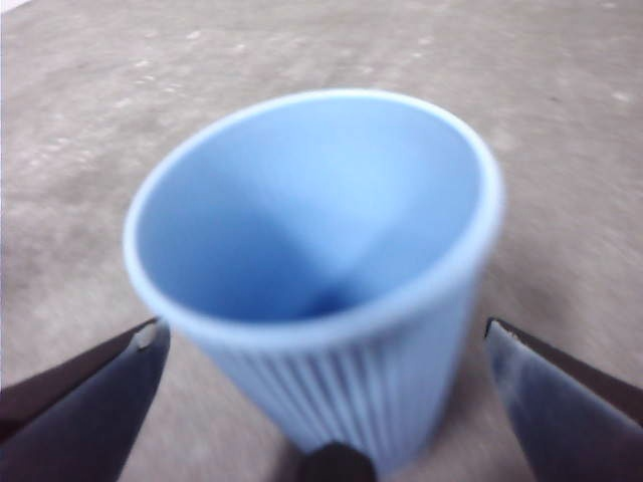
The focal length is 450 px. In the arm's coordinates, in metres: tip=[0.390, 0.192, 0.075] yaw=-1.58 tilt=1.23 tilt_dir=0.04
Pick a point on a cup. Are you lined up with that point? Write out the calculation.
Cup: at (332, 302)
Spot straight below the gripper: (345, 419)
Offset right in the picture ≈ -0.001 m
Offset up in the picture ≈ 0.021 m
Picture right, in the arm's axes = (cos(yaw), sin(yaw)) = (cos(-1.58), sin(-1.58)) = (-0.009, -1.000)
Picture up, in the arm's axes = (-sin(yaw), cos(yaw)) = (1.000, -0.009)
Move = offset right · picture right + offset up · picture up = -0.001 · (-0.009, -1.000) + 0.021 · (1.000, -0.009) = (0.021, 0.001) m
Goal = tip + move = (0.390, 0.192) + (0.021, 0.001) = (0.411, 0.193) m
Distance to move = √(0.021² + 0.001²) = 0.021 m
Lined up (within 0.02 m)? 0.021 ≥ 0.02, so no
